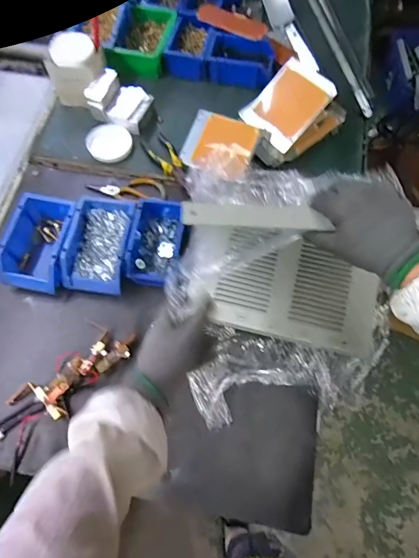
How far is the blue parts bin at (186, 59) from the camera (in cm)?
98.8
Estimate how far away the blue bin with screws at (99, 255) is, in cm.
77.1
